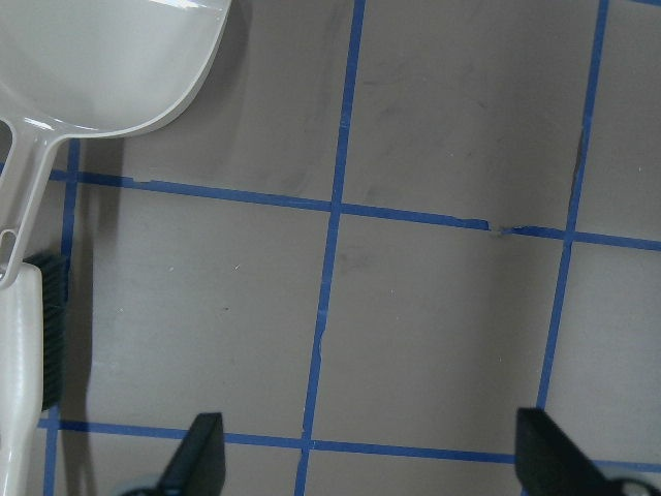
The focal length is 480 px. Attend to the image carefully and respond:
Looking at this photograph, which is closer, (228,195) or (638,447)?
(228,195)

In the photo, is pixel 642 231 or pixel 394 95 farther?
pixel 642 231

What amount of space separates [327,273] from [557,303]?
0.24 metres

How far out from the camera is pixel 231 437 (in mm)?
472

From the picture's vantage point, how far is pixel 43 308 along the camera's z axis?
0.43 meters

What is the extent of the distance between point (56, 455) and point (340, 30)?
0.49 m

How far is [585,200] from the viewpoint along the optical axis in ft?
1.57

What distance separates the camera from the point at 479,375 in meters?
0.49

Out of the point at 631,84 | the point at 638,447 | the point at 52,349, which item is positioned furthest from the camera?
the point at 638,447

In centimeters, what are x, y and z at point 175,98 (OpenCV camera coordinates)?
(-14.7, -13.3, 43.5)

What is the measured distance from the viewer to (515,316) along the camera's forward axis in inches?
19.02

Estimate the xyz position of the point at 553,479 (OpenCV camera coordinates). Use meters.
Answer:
(0.055, 0.060, 0.121)

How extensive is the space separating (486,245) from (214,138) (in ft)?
0.93

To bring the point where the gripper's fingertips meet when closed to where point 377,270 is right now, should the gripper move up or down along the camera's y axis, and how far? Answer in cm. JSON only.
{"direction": "up", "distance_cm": 3.5}

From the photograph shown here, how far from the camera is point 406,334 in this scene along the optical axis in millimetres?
476

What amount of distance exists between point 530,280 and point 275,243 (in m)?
0.26

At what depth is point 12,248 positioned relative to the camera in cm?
36.3

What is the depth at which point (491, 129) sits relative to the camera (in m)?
0.46

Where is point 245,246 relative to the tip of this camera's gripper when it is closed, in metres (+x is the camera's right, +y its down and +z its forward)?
(-0.098, -0.058, 0.296)

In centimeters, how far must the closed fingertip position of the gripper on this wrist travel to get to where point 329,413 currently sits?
33.6

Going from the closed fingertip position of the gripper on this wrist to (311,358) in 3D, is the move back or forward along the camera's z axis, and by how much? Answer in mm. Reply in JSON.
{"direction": "forward", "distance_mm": 311}

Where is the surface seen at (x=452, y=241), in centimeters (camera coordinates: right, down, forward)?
(11.5, -0.3, 47.1)

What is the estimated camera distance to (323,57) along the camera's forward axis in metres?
0.45

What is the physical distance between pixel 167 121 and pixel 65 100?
9.6 centimetres

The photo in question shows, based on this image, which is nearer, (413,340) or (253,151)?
(253,151)

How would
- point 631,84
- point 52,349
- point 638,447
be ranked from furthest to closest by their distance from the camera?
point 638,447 > point 631,84 > point 52,349

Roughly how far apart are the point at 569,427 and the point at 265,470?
1.041 ft
